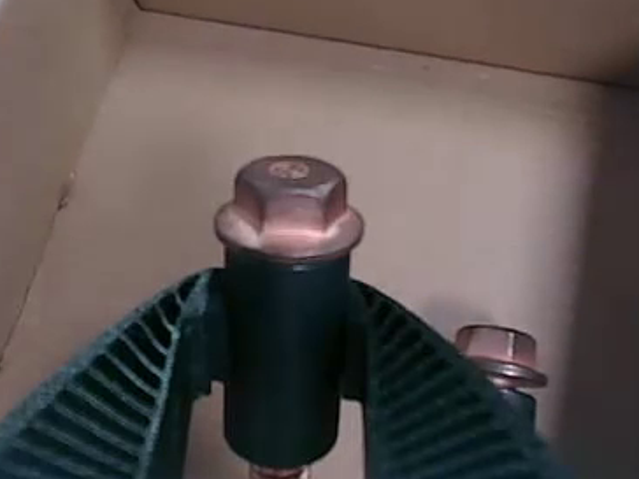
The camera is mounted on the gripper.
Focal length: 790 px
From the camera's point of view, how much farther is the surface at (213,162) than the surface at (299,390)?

0.068 m

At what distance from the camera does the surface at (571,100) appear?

0.195 m

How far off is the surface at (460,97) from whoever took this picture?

0.199 m

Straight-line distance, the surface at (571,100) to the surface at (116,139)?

0.116 m

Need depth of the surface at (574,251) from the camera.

0.183 m

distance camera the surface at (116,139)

0.203 m

